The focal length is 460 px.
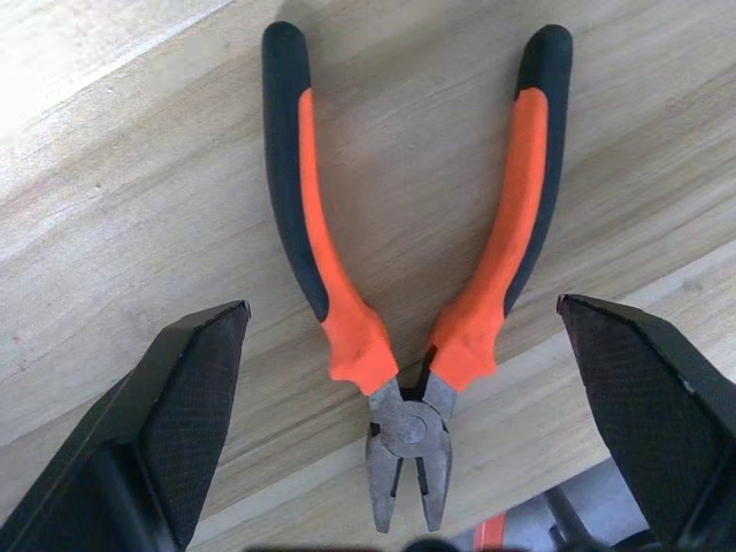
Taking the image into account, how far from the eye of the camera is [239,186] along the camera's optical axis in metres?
0.13

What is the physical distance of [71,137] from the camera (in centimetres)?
12.3

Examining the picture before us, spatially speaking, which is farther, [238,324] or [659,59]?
[659,59]

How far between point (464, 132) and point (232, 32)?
7.0cm

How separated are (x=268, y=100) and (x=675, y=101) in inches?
4.77

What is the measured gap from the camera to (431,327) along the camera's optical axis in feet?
0.47

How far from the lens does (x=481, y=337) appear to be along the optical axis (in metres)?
0.13

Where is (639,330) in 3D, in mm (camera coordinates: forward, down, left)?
(76, 9, -47)

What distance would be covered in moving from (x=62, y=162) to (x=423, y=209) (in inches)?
4.09

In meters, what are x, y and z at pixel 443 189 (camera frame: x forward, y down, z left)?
(0.135, -0.027, -0.024)

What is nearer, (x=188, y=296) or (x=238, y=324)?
(x=238, y=324)

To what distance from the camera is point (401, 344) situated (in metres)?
0.15

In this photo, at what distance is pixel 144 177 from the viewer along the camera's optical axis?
0.13 metres

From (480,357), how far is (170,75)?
11.6 centimetres

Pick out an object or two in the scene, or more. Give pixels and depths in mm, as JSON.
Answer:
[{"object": "orange-and-black pliers", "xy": [345, 309], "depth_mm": 123}]

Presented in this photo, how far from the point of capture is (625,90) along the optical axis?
0.436 feet

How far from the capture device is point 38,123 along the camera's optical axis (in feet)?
0.40
